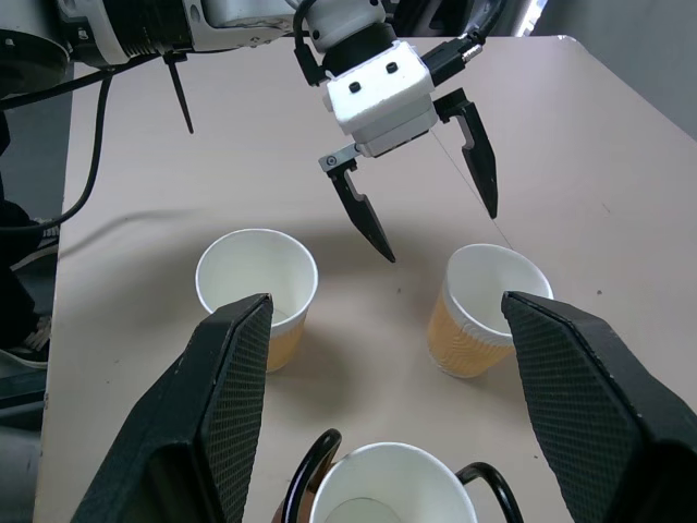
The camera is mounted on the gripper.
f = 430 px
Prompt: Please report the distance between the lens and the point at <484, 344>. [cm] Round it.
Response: The depth is 28 centimeters.

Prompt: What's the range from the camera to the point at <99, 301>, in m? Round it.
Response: 0.32 meters, roughly.

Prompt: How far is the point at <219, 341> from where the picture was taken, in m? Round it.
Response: Estimated at 0.08 meters.

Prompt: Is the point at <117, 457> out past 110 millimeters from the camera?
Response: No.

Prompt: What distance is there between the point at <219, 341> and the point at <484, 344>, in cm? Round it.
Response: ~23 centimeters

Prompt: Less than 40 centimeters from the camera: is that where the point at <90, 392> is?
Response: Yes.

